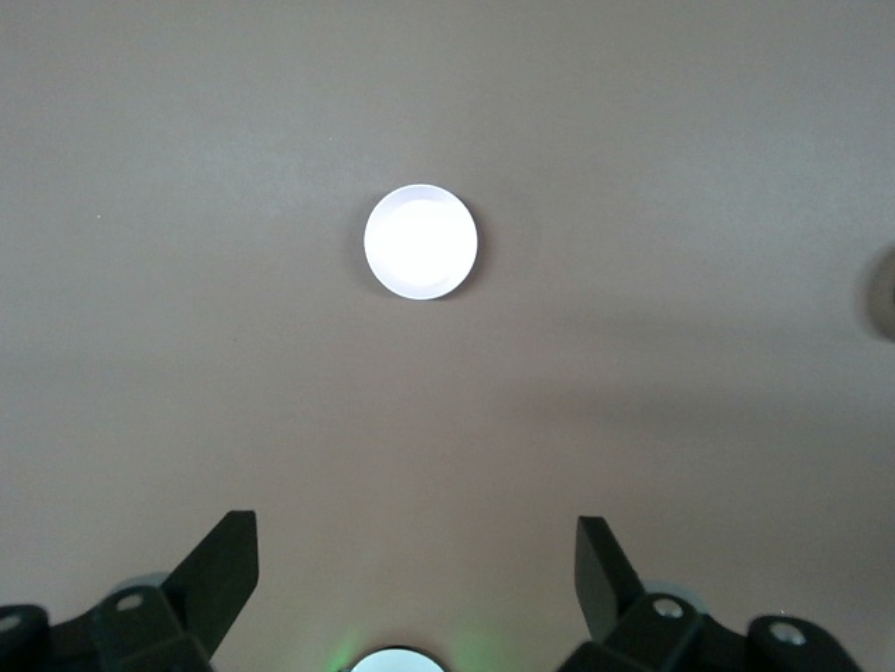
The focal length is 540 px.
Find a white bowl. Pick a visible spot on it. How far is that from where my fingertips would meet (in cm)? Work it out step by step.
Where the fingertips would meet: pixel (417, 547), depth: about 16.4 cm
White bowl: pixel (421, 240), depth: about 61.0 cm
Ahead = object depth - fingertip depth = 61.0 - 16.4 = 44.6 cm
Right of the fingertips: about -2.4 cm
Down from the fingertips: about -17.7 cm
Total distance = sqrt(ahead^2 + right^2 + down^2) = sqrt(44.6^2 + (-2.4)^2 + (-17.7)^2) = 48.0 cm
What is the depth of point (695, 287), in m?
0.613
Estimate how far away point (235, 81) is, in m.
0.591
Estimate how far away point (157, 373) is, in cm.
65.5
